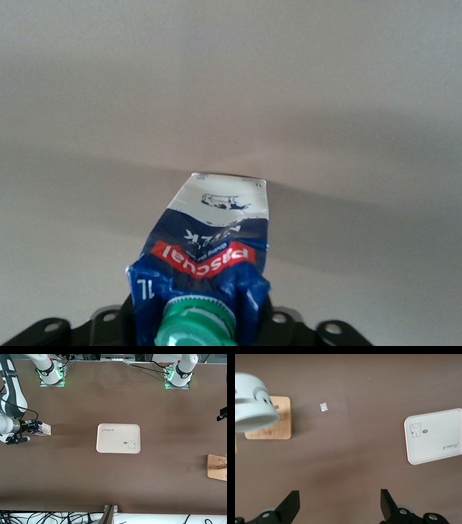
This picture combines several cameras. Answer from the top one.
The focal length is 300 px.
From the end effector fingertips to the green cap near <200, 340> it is 5.7cm.
